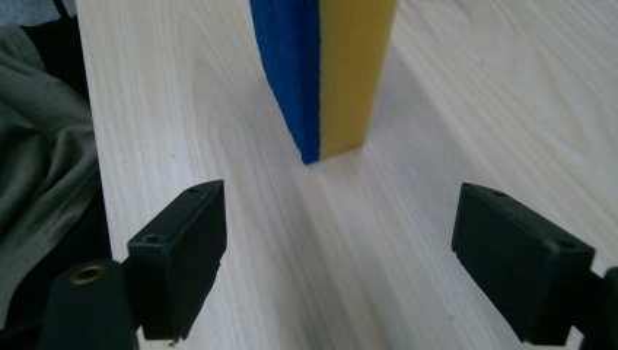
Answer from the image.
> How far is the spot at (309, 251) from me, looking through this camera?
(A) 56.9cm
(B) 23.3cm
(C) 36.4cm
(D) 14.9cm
D
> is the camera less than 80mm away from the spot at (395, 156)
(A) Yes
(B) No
B
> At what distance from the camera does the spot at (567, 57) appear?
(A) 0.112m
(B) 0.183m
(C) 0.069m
B
